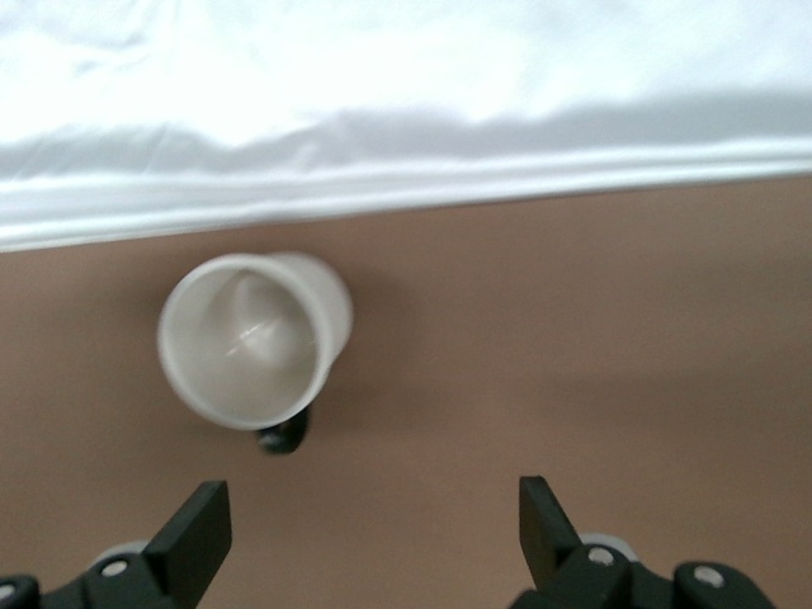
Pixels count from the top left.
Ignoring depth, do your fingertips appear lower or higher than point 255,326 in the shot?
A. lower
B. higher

A

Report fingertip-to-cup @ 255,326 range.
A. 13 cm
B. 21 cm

B

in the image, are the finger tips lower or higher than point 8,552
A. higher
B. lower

A

